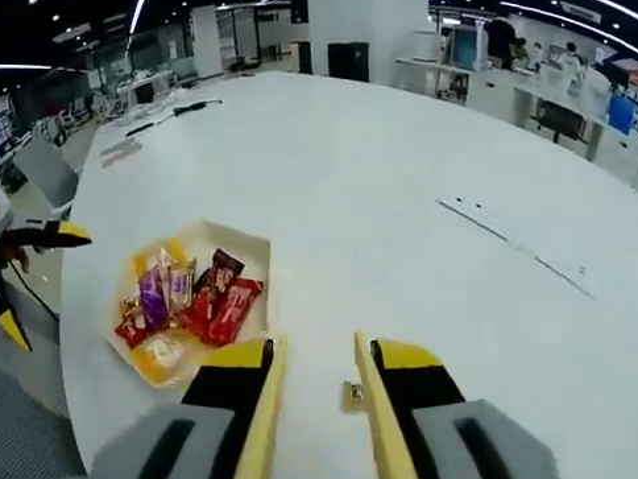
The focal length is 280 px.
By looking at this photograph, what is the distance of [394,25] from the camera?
2.190 meters

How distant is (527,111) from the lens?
6.192 feet

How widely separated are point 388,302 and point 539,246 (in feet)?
0.836

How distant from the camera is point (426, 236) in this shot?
34.7 centimetres

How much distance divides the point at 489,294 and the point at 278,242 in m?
0.267

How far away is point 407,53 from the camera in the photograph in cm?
245.0

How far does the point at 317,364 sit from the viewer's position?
0.234 meters

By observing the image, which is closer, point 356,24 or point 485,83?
point 485,83

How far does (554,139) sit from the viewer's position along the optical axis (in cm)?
196.5

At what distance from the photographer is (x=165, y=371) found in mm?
205

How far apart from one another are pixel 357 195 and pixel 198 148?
0.448 m

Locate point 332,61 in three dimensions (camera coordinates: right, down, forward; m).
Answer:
(0.132, -1.794, 2.396)

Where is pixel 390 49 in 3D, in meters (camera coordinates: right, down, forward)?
(0.743, -1.961, 2.326)

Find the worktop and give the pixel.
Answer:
(462, 162)

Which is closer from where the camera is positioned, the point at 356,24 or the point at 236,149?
the point at 236,149

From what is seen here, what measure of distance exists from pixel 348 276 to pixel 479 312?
152mm

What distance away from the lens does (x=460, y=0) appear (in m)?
3.749

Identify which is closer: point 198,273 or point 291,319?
point 291,319
